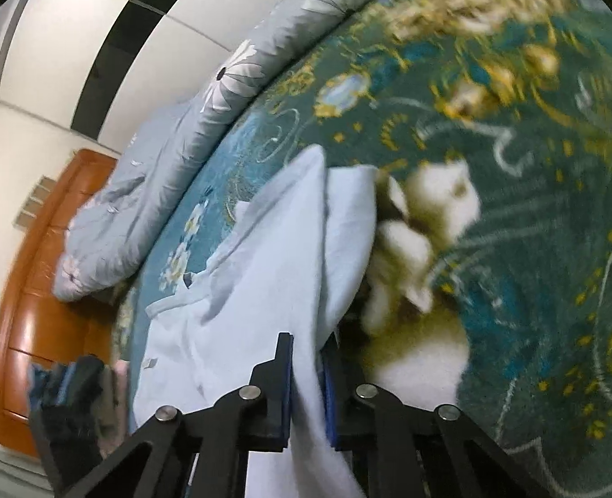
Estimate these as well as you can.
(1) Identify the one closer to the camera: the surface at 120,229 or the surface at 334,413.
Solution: The surface at 334,413.
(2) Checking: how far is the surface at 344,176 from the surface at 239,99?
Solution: 37.6 cm.
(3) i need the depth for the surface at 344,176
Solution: 15.6 cm.
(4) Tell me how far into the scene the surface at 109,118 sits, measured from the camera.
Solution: 129.5 cm.
